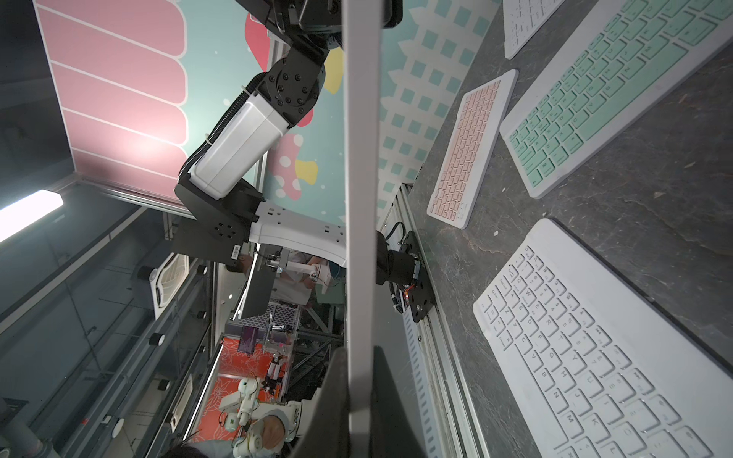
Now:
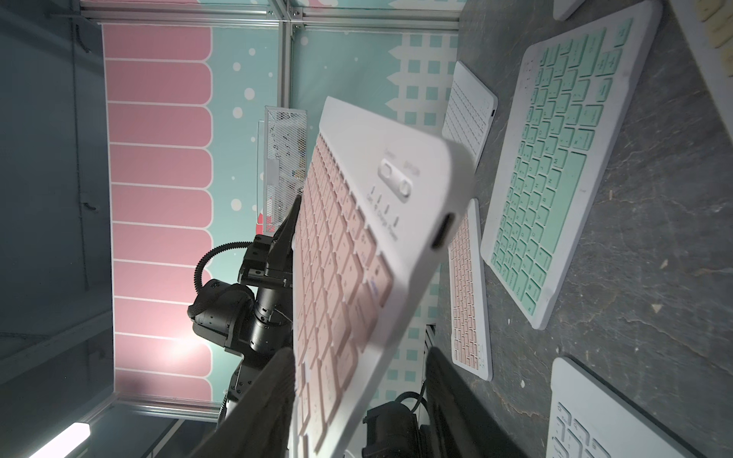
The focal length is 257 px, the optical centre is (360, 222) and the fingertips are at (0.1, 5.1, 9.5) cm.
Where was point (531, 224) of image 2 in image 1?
[577, 109]
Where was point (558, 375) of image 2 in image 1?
[537, 229]
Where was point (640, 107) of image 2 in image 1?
out of view
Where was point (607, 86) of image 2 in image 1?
out of view
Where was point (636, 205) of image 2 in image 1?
[701, 113]
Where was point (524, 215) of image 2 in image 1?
[574, 100]
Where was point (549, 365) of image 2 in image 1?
[530, 223]
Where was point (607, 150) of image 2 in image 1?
[714, 52]
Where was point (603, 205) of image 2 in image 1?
[667, 106]
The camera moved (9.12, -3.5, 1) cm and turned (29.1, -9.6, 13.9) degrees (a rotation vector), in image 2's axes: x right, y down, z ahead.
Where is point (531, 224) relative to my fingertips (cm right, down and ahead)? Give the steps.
In image 1: (577, 109)
Lens distortion: small, but non-square pixels can throw off triangulation
Depth by eye ≈ 27.1 cm
Right of the camera = (x − centre x) × depth ÷ focal length = (531 − 360) × 27.1 ÷ 257 = 18.0 cm
Down from the camera = (y − centre y) × depth ÷ focal length = (224 − 222) × 27.1 ÷ 257 = 0.2 cm
Offset = (right, down, depth) − fingertips = (18.0, 0.2, 27.1) − (0.1, 5.1, 9.5) = (17.9, -4.9, 17.6) cm
Between the fingers? no
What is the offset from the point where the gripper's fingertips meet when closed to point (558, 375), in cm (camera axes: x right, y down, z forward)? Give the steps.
In image 1: (537, 229)
Lens distortion: small
Corrected for the turn = (537, 229) rotated by (-29.1, 9.6, -13.9) degrees = (651, 320)
Shift in x = 651 − 558 = 93 px
Pixels from centre = 651 − 360 = 291 px
Depth = (focal length × move right − pixels from centre × move ahead) ÷ shift = (257 × 9.12 − 291 × 1) ÷ 93 = (2343.84 − 291) ÷ 93 = 2052.84 ÷ 93 = 22.1 cm
Right of the camera ≈ 17.2 cm
Down from the camera ≈ 12.4 cm
Offset = (right, down, depth) − fingertips = (17.2, 12.4, 22.1) − (0.1, 5.1, 9.5) = (17.1, 7.3, 12.6) cm
Between the fingers? no
